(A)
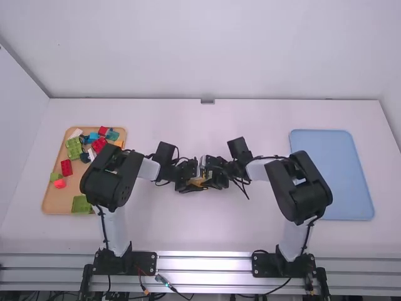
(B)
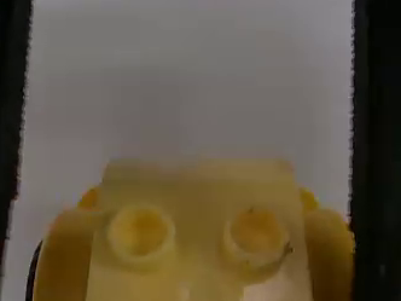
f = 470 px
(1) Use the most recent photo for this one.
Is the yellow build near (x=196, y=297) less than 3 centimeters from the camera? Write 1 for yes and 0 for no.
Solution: 0
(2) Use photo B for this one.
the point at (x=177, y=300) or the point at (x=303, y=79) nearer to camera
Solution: the point at (x=177, y=300)
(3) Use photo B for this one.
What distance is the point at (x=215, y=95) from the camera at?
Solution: approximately 13.9 centimeters
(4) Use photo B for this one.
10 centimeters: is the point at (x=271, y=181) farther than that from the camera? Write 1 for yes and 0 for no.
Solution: 0
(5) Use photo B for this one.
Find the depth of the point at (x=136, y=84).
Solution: approximately 14.1 centimeters
